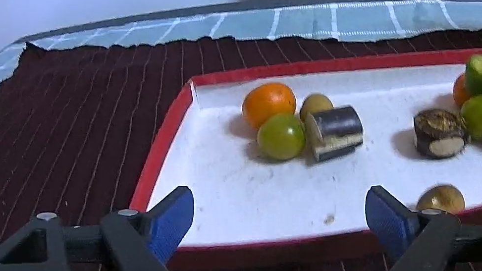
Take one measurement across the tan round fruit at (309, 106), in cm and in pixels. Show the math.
Physical size ~ 2.5 cm
Endpoints: (299, 111), (328, 98)
Apparent size = sqrt((328 - 299)**2 + (111 - 98)**2) = 32 px
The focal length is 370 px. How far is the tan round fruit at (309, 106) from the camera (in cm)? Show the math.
Distance = focal length * physical size / apparent size = 370 * 2.5 / 32 = 28.9 cm
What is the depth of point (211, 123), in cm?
32.4
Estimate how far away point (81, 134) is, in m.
0.335
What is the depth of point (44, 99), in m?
0.411
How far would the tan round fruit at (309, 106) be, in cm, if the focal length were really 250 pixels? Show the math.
Distance = focal length * physical size / apparent size = 250 * 2.5 / 32 = 19.5 cm
